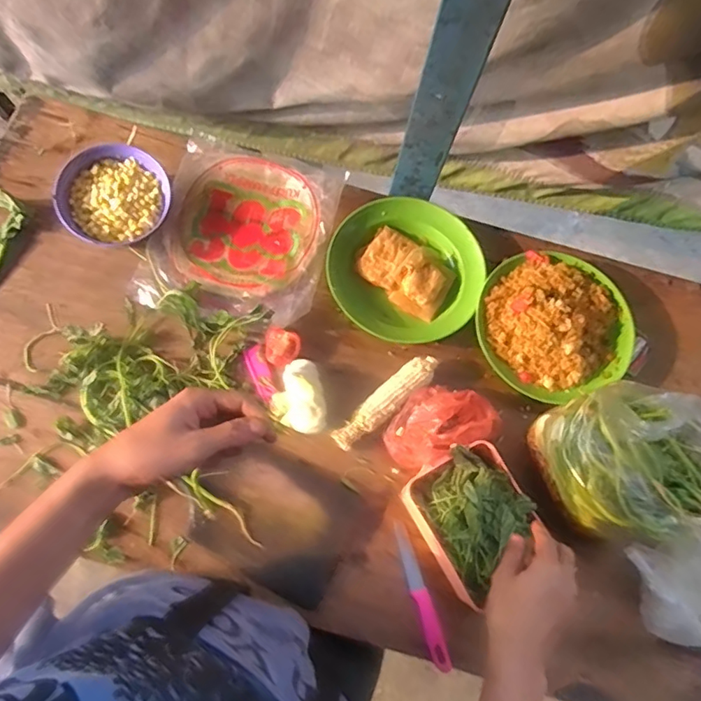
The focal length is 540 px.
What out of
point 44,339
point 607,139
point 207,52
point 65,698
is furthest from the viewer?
point 607,139

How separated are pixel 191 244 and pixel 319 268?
0.608ft

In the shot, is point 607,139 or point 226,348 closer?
point 226,348

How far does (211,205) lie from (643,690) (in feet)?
2.79

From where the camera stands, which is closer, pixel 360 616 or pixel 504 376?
pixel 360 616

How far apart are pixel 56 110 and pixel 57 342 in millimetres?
380

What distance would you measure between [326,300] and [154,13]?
0.46m

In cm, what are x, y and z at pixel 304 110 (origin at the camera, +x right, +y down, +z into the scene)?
(-8.2, -40.8, 95.8)

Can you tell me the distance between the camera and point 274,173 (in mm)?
813

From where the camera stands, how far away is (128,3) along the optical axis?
746mm

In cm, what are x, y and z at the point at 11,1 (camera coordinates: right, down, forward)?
(-48.2, -49.2, 77.5)

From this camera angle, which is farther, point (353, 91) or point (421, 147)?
point (353, 91)

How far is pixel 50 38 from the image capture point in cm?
81.7

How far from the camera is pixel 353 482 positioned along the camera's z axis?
2.244 feet

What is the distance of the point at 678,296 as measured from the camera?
889 millimetres

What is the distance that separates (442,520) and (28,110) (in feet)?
2.76

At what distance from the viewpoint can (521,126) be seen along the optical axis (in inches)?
35.97

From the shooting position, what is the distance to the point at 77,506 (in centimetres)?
37.2

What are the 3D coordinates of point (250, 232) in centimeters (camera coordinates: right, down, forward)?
(-14.5, -16.7, 78.2)

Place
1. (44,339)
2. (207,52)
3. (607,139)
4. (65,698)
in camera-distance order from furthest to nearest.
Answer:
(607,139) > (207,52) > (44,339) > (65,698)

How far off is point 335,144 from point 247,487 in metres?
0.69

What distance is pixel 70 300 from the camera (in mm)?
727

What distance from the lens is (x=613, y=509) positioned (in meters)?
0.61
